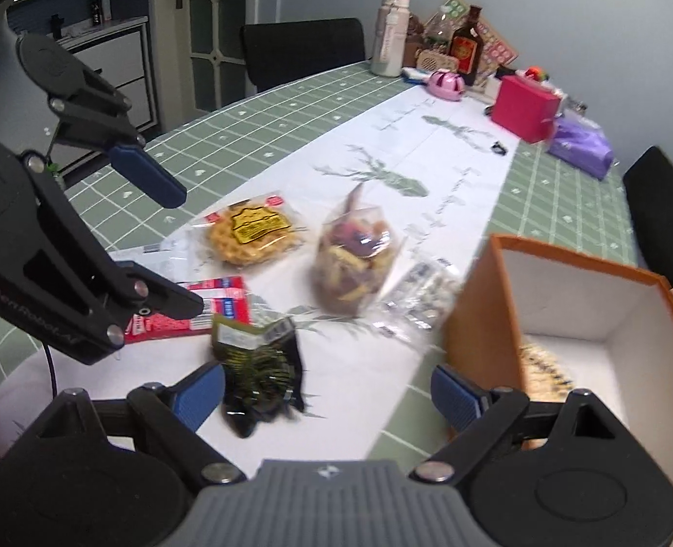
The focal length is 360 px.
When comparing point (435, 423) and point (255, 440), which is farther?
point (435, 423)

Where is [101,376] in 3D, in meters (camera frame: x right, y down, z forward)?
(-0.200, 0.087, 0.254)

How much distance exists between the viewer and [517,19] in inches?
28.81

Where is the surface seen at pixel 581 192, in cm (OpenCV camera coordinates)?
(46.5, -15.5, 56.6)

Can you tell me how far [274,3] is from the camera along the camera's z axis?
1078mm

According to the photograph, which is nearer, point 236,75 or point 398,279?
point 398,279

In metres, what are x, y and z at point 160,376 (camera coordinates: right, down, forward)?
(-0.143, 0.083, 0.265)

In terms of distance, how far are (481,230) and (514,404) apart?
1.290 ft

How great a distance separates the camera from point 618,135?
0.751m

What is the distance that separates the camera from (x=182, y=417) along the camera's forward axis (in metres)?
0.094

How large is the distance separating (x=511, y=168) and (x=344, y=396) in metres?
0.513

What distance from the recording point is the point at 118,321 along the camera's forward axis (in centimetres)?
11.3

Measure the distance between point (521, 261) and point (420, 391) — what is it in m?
0.133

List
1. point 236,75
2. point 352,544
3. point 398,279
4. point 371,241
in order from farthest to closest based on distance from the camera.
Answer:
point 236,75 → point 398,279 → point 371,241 → point 352,544

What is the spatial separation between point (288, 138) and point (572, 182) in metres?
0.541

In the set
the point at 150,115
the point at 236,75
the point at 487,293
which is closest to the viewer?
the point at 487,293

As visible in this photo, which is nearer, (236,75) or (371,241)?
(371,241)

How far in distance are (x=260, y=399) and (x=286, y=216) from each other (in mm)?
197

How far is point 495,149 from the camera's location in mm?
618

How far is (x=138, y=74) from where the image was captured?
1.563m

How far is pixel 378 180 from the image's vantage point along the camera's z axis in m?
0.485

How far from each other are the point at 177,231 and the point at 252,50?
0.576m

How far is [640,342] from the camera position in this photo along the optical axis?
0.267 m
